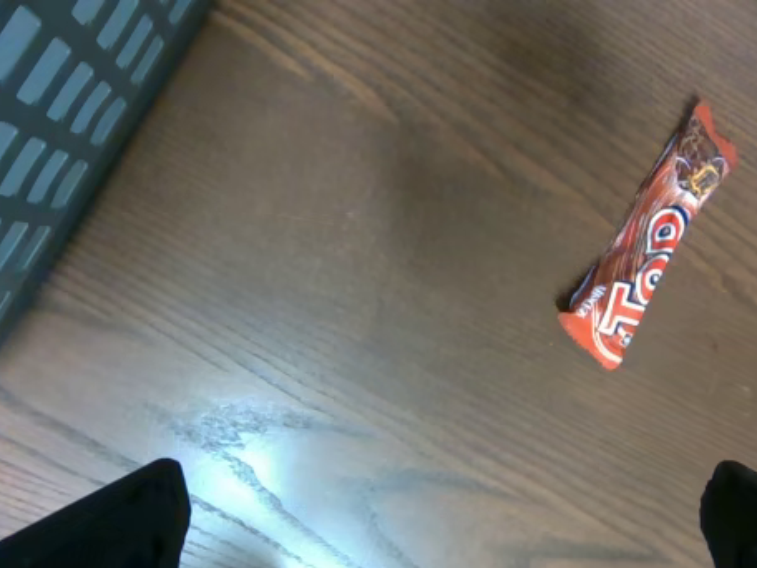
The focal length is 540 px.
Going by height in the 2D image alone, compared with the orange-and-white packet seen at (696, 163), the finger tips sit lower.
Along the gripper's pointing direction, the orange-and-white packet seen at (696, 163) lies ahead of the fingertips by 0.29 m.
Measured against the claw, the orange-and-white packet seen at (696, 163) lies right.
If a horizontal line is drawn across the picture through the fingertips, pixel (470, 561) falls below it.
